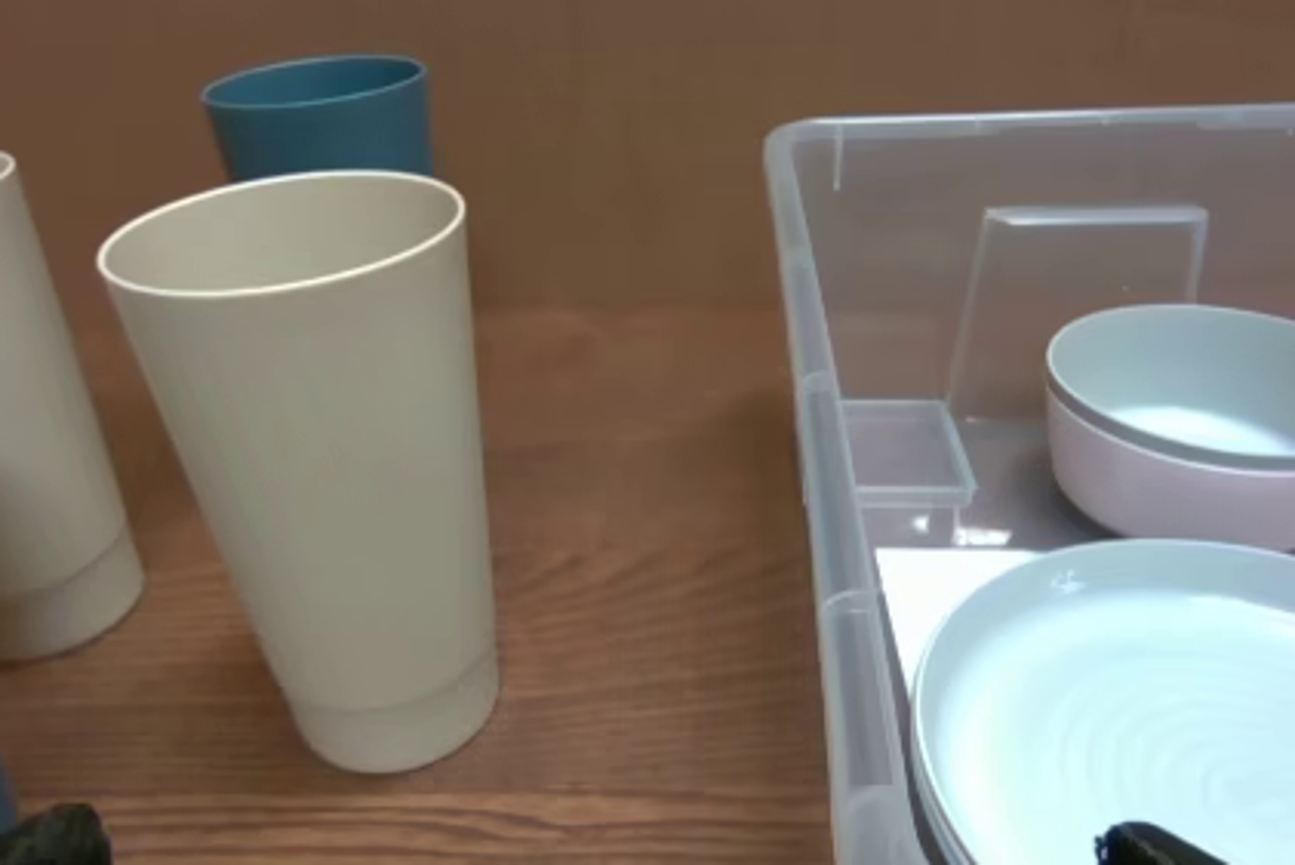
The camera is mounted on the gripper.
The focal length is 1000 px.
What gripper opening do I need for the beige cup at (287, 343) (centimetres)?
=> 7.5 cm
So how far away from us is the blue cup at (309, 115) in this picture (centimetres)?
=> 36.8 cm
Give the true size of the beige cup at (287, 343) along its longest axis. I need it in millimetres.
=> 176 mm
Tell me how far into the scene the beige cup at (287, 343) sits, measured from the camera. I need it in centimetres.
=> 22.1 cm
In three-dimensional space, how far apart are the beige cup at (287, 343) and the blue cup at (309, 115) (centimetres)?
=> 18.7 cm
